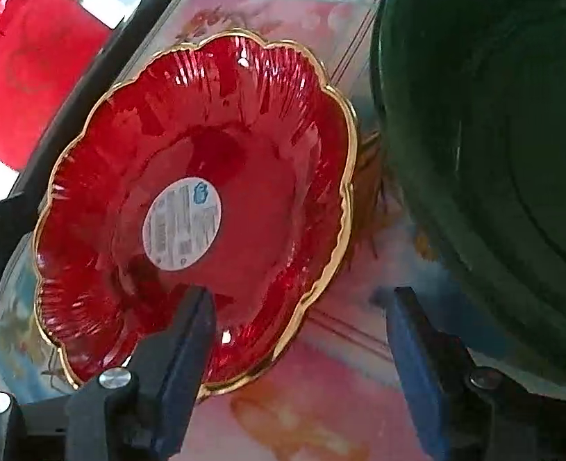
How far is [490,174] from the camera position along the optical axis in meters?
0.140

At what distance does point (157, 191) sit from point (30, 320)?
11.8 cm

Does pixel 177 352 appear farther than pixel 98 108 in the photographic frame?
No

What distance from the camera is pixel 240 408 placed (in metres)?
0.156

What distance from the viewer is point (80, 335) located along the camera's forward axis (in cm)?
16.7

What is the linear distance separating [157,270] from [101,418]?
124 millimetres

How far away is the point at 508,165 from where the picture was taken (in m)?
0.138

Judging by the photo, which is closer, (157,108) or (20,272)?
(157,108)

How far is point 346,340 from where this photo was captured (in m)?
0.148

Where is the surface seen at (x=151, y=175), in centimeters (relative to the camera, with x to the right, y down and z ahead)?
(-6.6, -2.7, 20.7)

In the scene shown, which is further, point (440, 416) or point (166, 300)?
point (166, 300)

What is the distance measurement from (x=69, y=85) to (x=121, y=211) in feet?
1.279

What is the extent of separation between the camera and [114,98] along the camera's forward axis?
202 millimetres

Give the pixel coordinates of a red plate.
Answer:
(194,215)

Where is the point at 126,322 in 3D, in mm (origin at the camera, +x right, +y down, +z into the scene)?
(-69, 42, 178)

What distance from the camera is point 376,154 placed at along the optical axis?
166 mm

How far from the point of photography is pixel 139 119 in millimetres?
206

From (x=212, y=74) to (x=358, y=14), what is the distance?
0.081 metres
